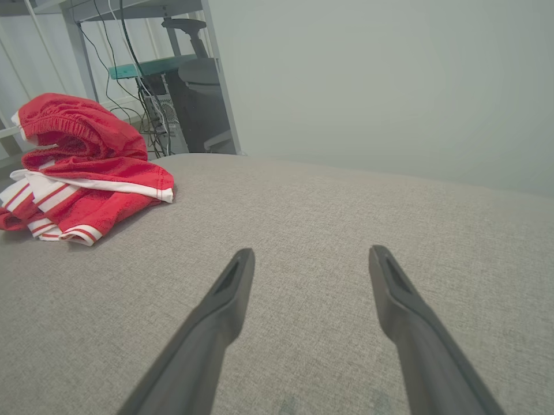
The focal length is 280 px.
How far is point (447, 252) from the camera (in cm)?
23.3
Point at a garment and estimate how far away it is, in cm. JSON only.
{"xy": [76, 173], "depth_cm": 33.0}
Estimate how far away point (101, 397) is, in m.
0.167
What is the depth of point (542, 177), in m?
0.520
